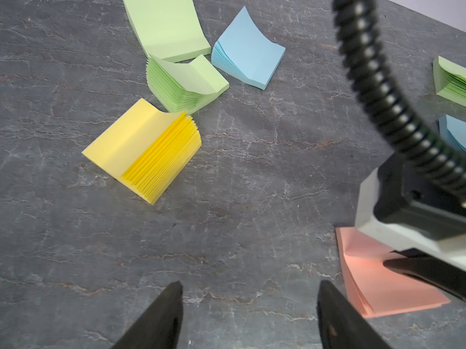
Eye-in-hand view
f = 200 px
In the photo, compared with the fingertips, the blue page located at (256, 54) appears higher.
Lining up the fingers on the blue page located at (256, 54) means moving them 14 mm to the right and 103 mm up.
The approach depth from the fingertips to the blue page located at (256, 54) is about 244 mm.
